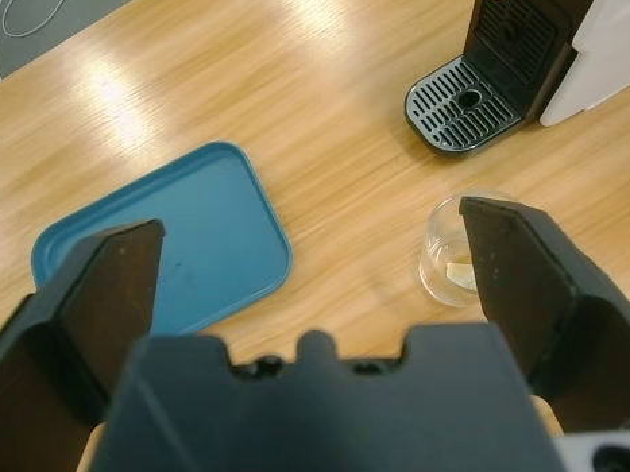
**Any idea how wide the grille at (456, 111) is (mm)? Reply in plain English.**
My estimate is 74 mm.

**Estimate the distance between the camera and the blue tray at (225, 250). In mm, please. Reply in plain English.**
Close to 376 mm.

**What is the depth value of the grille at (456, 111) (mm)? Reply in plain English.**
Depth: 352 mm.

